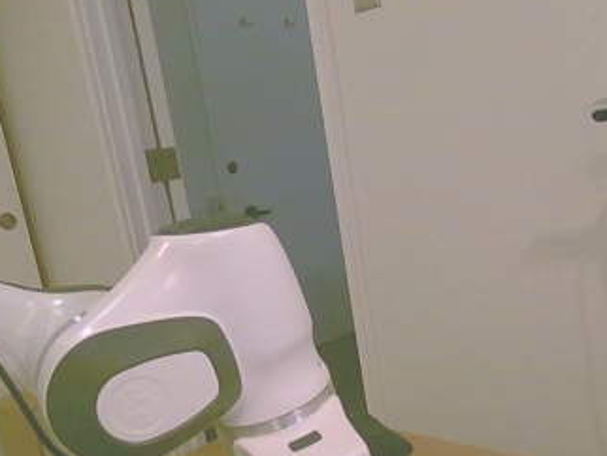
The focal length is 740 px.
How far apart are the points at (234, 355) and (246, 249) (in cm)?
6.6
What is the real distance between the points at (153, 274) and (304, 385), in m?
0.119
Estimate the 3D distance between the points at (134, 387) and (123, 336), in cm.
3.0
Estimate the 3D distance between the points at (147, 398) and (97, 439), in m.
0.036
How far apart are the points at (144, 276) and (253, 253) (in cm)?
6.6
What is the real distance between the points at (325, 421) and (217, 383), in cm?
8.2
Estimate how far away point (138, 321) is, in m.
0.428
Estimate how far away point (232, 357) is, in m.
0.449
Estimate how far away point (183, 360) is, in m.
0.427
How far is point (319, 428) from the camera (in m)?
0.485
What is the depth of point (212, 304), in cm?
44.9
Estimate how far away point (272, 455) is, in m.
0.471
